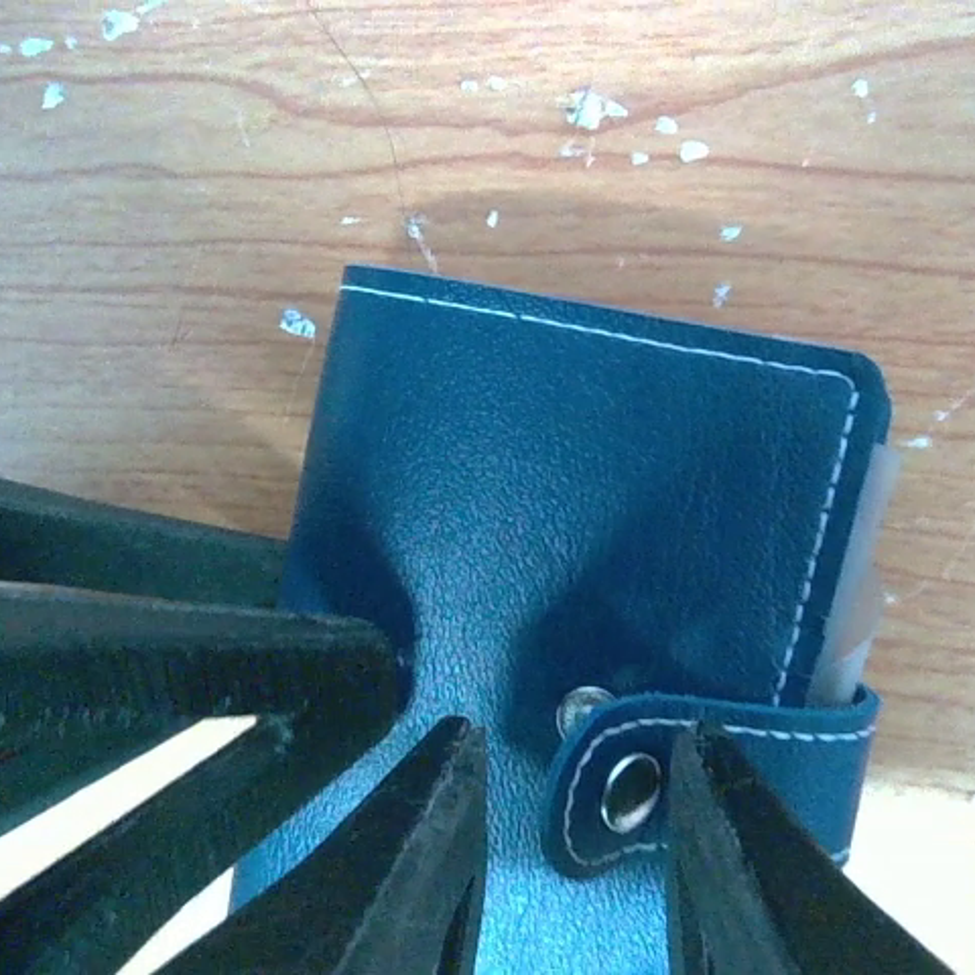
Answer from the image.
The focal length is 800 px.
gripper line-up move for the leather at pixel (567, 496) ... left 0.003 metres, up 0.025 metres
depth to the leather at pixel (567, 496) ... 0.100 metres
